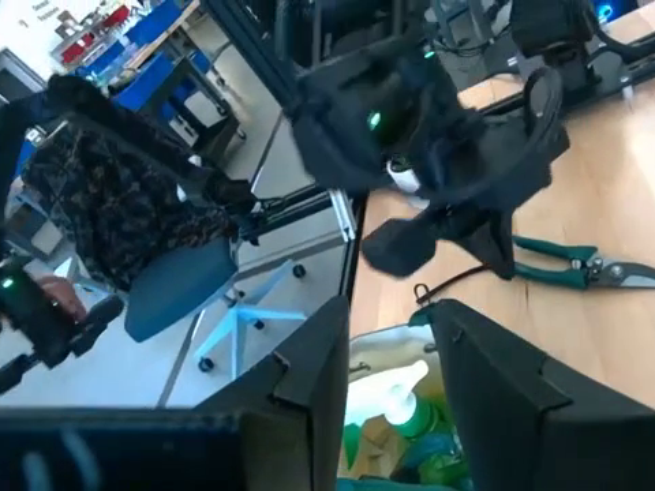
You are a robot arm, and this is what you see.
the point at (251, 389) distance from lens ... 64 millimetres
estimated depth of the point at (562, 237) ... 470 millimetres
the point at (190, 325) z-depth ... 2528 millimetres
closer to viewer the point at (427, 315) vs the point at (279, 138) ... the point at (427, 315)
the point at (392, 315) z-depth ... 549 millimetres
